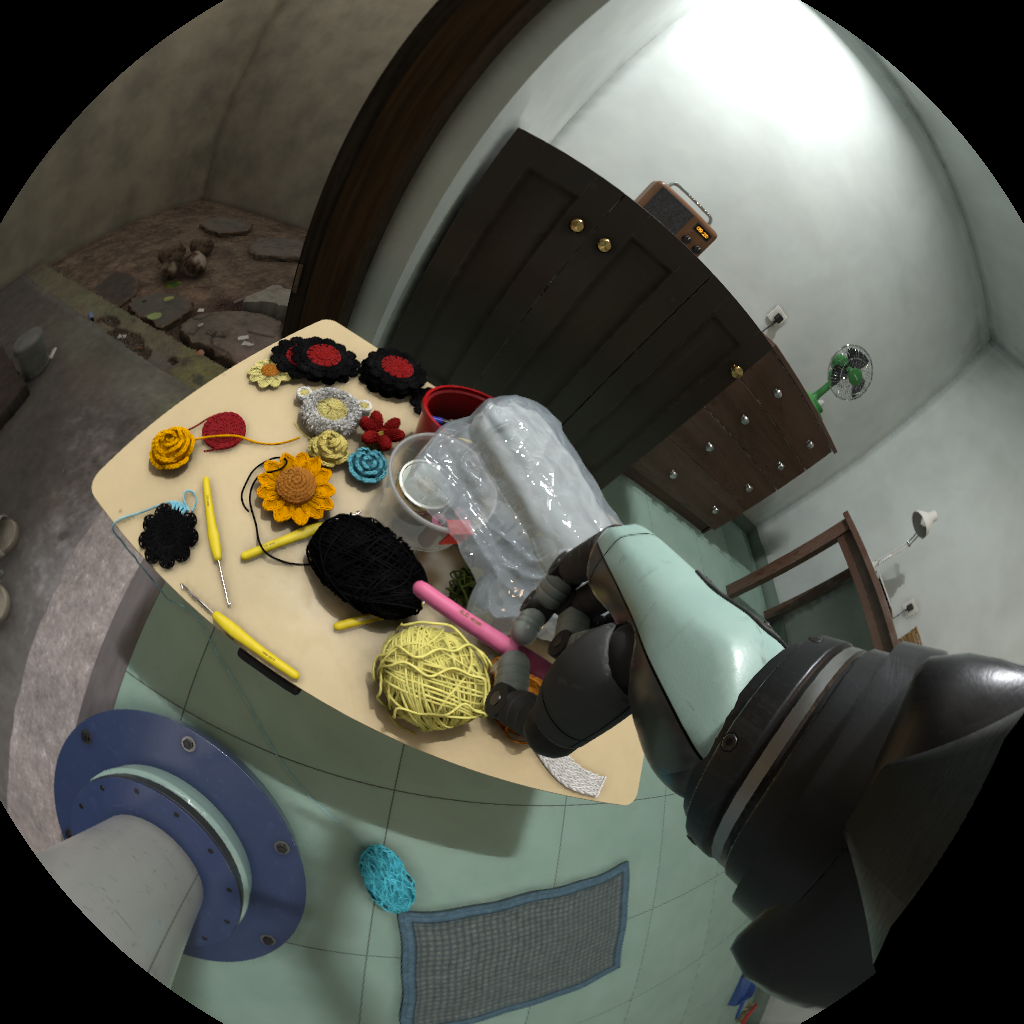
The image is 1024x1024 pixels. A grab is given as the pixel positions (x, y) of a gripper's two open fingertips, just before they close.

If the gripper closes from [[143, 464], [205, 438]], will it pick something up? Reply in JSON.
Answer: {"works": true}

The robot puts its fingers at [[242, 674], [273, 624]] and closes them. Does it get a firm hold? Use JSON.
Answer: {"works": true}

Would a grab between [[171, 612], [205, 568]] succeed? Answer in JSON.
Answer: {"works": false, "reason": "off_balance"}

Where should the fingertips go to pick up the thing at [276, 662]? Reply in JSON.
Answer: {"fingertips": [[225, 648], [246, 617]]}

